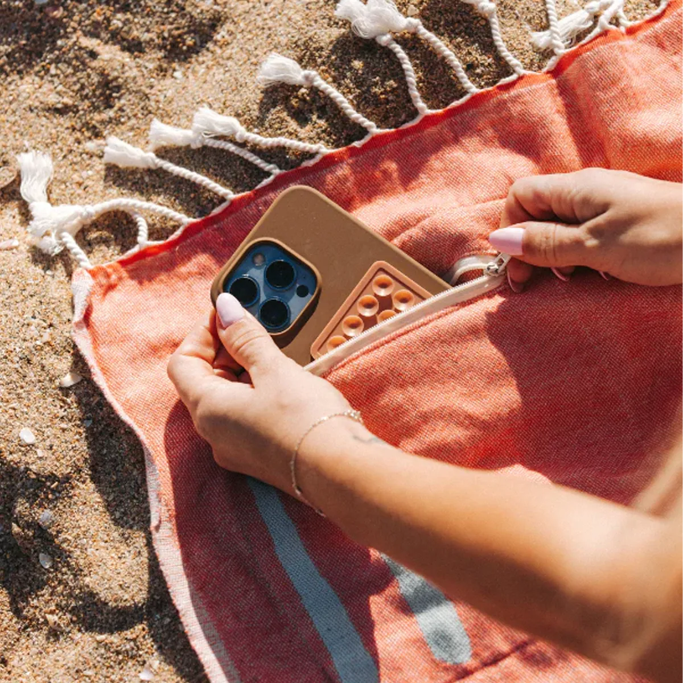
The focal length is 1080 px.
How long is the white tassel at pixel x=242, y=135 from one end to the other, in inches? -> About 3.1 in
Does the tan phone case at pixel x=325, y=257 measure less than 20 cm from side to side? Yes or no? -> Yes
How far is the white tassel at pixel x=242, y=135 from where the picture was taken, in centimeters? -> About 60.8 cm
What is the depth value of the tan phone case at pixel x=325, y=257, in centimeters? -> About 58.1 cm
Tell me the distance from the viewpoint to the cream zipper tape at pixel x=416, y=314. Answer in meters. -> About 0.565 m
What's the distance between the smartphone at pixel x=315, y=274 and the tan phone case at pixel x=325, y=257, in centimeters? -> About 1.1 cm
